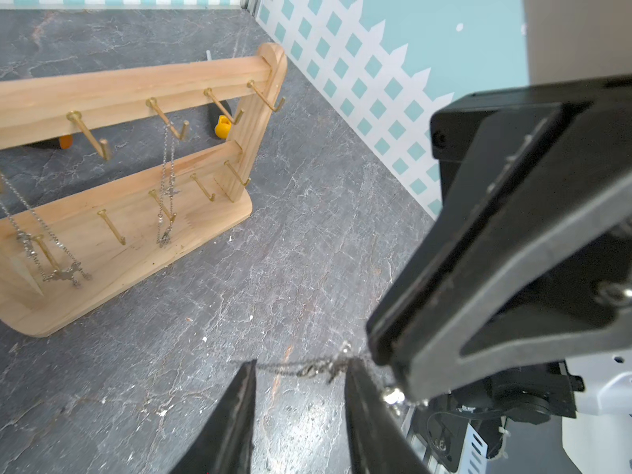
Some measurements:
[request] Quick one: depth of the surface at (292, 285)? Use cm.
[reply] 34.6
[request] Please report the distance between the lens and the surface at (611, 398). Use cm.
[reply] 26.8
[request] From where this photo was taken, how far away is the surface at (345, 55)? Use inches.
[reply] 22.6
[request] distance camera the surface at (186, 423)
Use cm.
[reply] 23.4
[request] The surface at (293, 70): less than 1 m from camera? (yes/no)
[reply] yes
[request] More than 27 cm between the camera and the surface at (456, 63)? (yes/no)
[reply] yes
